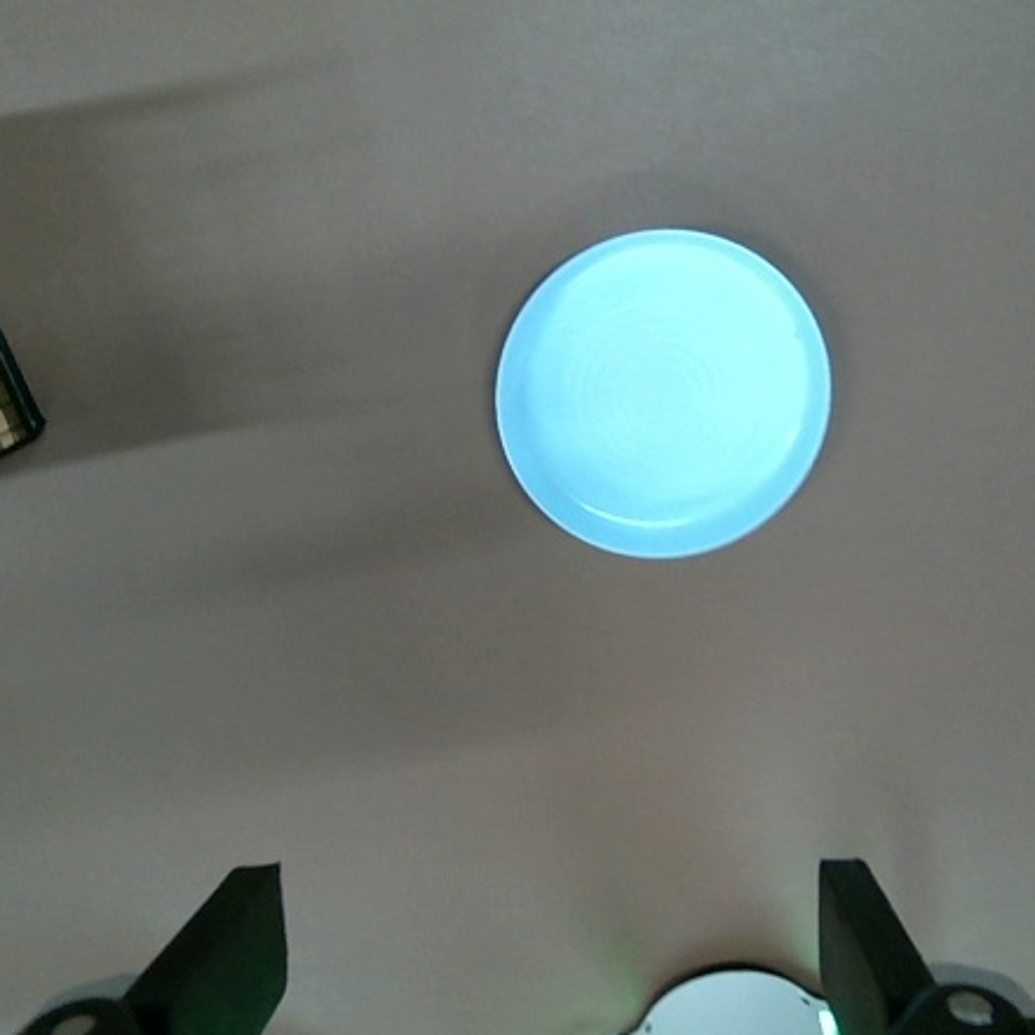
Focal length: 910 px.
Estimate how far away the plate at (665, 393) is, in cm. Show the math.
Physical size ≈ 18.9 cm
Opposite edges: (494, 394), (831, 394)
Apparent size = 831 - 494 = 337 px
Depth = focal length · physical size / apparent size = 910 · 18.9 / 337 = 51.0 cm
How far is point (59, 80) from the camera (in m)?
0.441
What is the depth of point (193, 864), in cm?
64.1
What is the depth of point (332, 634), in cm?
57.2
